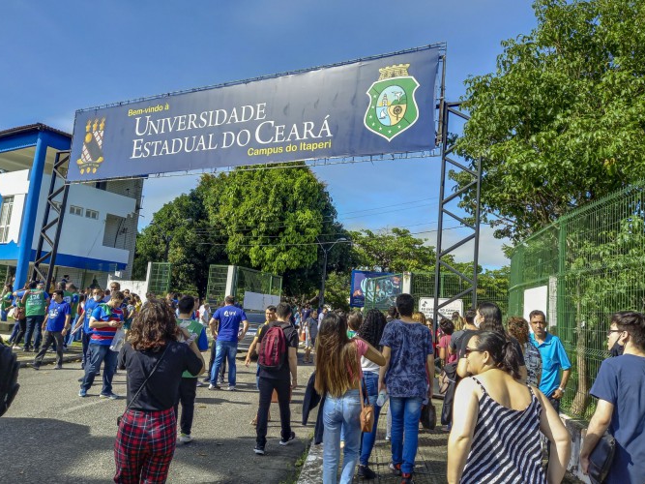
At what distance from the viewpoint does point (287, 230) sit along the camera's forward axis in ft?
105

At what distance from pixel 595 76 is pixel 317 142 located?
560 centimetres

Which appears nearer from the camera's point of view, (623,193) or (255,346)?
(623,193)

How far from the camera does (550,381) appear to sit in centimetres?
578

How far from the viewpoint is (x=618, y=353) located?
15.6 feet

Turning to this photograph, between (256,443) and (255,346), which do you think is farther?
(255,346)

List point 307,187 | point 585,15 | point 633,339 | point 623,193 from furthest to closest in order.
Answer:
point 307,187, point 585,15, point 623,193, point 633,339

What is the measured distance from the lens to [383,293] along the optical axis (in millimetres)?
16949

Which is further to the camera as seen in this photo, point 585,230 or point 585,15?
point 585,15

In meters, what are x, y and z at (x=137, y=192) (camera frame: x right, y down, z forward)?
(-10.44, -2.82, 29.62)

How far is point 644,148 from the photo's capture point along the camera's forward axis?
7847 mm

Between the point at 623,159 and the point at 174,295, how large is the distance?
11.5 metres

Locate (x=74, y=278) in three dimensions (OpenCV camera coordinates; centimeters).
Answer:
(-1242, 182, 2619)

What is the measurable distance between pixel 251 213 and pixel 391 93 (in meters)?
22.1

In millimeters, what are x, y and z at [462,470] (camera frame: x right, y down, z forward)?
(654, 1068, 2487)

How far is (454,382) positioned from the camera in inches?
193

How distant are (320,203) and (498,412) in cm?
3183

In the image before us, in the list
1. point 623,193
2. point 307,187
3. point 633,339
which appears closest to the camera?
point 633,339

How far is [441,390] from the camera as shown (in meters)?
8.66

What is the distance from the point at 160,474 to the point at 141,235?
39888mm

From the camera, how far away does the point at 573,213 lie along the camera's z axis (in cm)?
660

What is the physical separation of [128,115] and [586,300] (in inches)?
519

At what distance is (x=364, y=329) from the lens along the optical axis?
582 cm
